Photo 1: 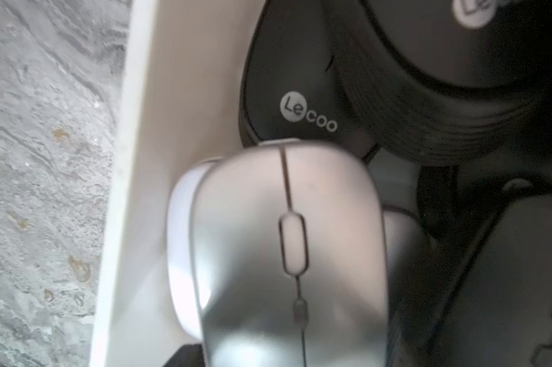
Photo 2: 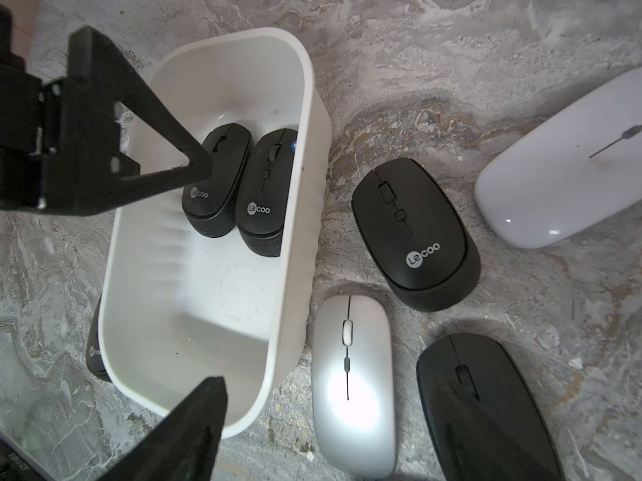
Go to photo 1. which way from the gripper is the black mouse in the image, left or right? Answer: Right.
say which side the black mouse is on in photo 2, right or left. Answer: Right.
